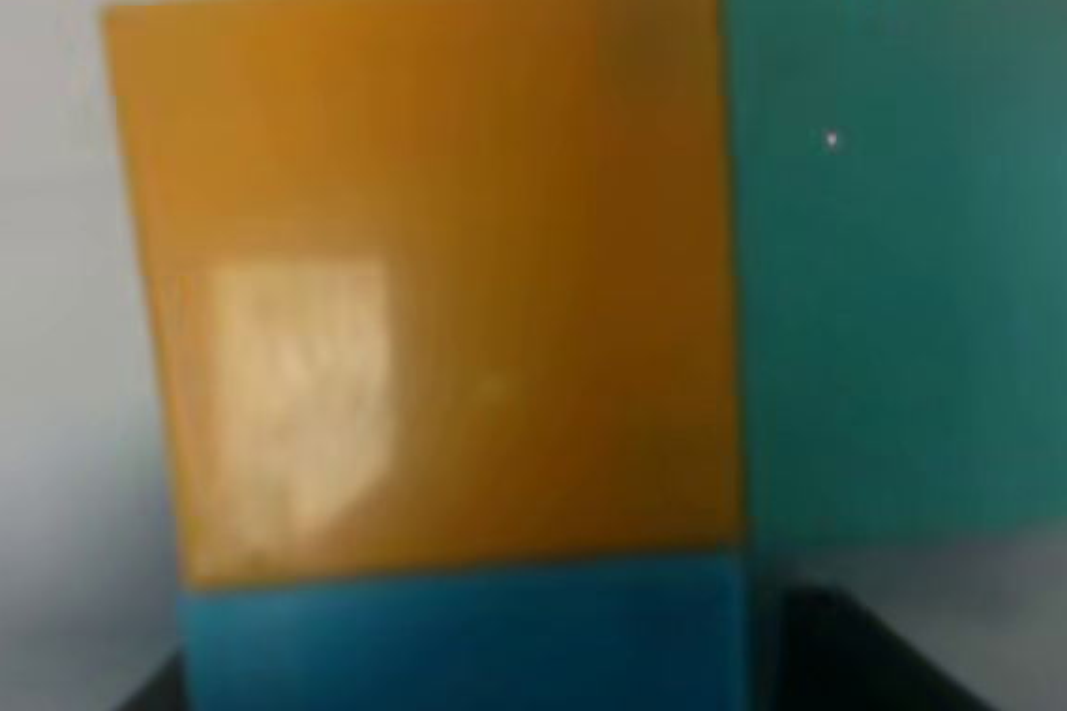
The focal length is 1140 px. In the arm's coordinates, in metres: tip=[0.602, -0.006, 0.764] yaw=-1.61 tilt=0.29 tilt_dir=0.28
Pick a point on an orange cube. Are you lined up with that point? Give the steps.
Orange cube: at (439, 252)
Spot straight below the gripper: (503, 651)
Gap right in the picture ≈ -0.004 m
Gap up in the picture ≈ 0.042 m
Picture right, in the arm's axes = (cos(yaw), sin(yaw)) = (cos(-1.61), sin(-1.61)) = (-0.039, -0.999)
Picture up, in the arm's axes = (-sin(yaw), cos(yaw)) = (0.999, -0.039)
Move = gap right · picture right + gap up · picture up = -0.004 · (-0.039, -0.999) + 0.042 · (0.999, -0.039) = (0.042, 0.002) m
Goal = tip + move = (0.602, -0.006) + (0.042, 0.002) = (0.644, -0.004) m
Length of the move = √(0.042² + 0.002²) = 0.042 m
Lined up (within 0.02 m)? 0.042 ≥ 0.02, so no
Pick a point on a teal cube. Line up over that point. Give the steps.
Teal cube: at (899, 235)
Spot straight below the gripper: (503, 651)
Gap right in the picture ≈ 0.032 m
Gap up in the picture ≈ 0.043 m
Picture right, in the arm's axes = (cos(yaw), sin(yaw)) = (cos(-1.61), sin(-1.61)) = (-0.039, -0.999)
Picture up, in the arm's axes = (-sin(yaw), cos(yaw)) = (0.999, -0.039)
Move = gap right · picture right + gap up · picture up = 0.032 · (-0.039, -0.999) + 0.043 · (0.999, -0.039) = (0.042, -0.034) m
Goal = tip + move = (0.602, -0.006) + (0.042, -0.034) = (0.644, -0.040) m
Length of the move = √(0.042² + (-0.034)²) = 0.054 m
Already lined up (within 0.02 m)? 0.054 ≥ 0.02, so no
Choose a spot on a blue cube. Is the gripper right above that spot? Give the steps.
Blue cube: at (467, 685)
Spot straight below the gripper: (503, 651)
Gap right in the picture ≈ -0.001 m
Gap up in the picture ≈ 0.007 m (measured parallel to the ground, though from here the point appears below the landing spot)
Picture right, in the arm's axes = (cos(yaw), sin(yaw)) = (cos(-1.61), sin(-1.61)) = (-0.039, -0.999)
Picture up, in the arm's axes = (-sin(yaw), cos(yaw)) = (0.999, -0.039)
Move = gap right · picture right + gap up · picture up = -0.001 · (-0.039, -0.999) + 0.007 · (0.999, -0.039) = (0.007, 0.001) m
Goal = tip + move = (0.602, -0.006) + (0.007, 0.001) = (0.609, -0.005) m
Length of the move = √(0.007² + 0.001²) = 0.007 m
Lined up (within 0.02 m)? 0.007 < 0.02, so yes
